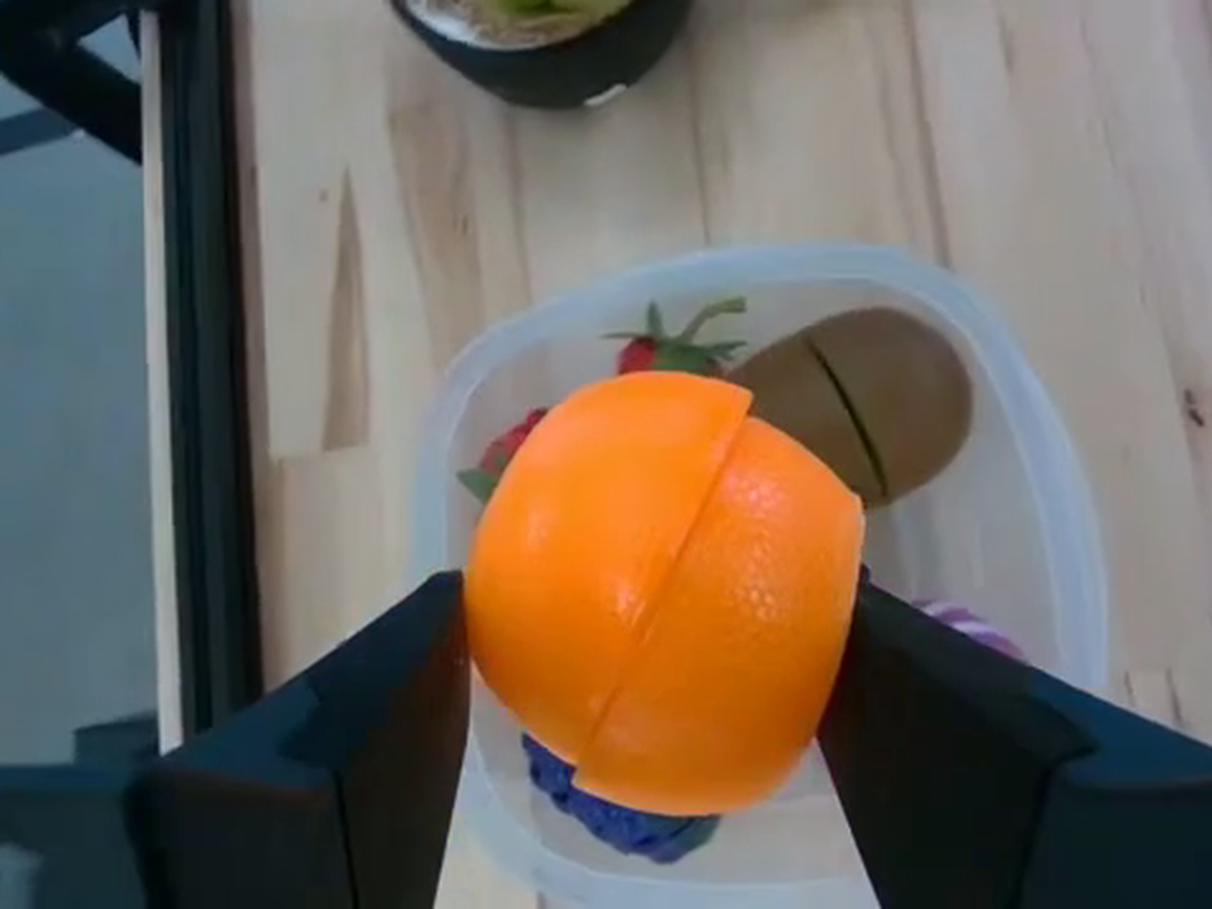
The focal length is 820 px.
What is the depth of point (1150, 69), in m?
0.236
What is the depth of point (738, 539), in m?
0.085
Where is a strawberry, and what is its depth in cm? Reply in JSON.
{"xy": [657, 352], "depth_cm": 23.3}
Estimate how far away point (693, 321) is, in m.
0.229
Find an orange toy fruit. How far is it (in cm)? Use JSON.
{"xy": [662, 569], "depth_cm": 8.3}
